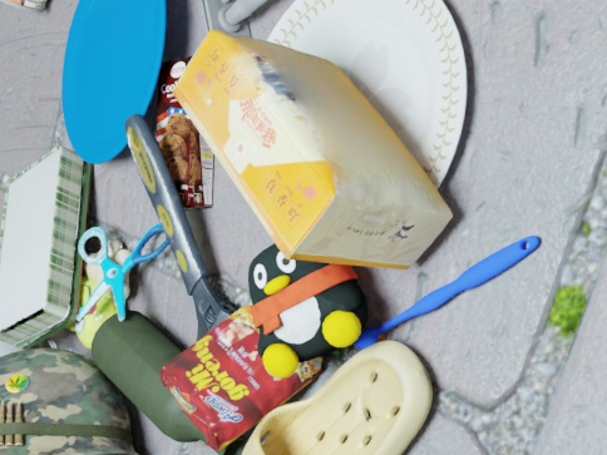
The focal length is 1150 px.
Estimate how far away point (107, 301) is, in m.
1.197
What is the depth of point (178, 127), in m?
1.107
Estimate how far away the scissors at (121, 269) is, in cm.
116.5
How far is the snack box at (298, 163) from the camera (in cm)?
89.8
